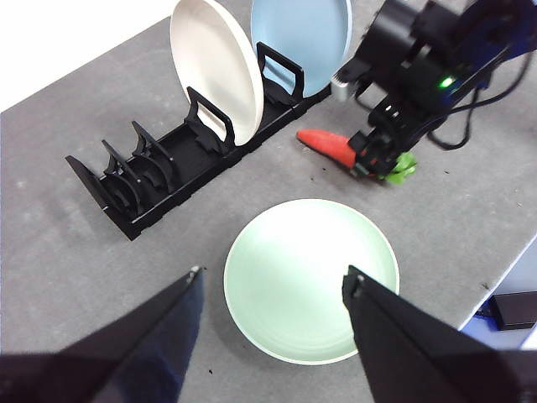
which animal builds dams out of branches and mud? The beaver
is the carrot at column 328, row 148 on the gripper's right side Yes.
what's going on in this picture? One gripper is at a toy carrot on a grey table while another, seen at the bottom edge, is over a pale green plate, with a black rack holding two more plates behind.
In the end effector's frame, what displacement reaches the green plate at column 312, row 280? Right: 5 cm; down: 18 cm; forward: 28 cm.
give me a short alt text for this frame A robot gripper holds a toy carrot beside a black dish rack and plates on a grey table.
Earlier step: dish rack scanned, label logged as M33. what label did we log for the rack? M33
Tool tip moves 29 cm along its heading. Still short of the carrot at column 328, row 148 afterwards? Yes.
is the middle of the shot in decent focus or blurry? Decent focus
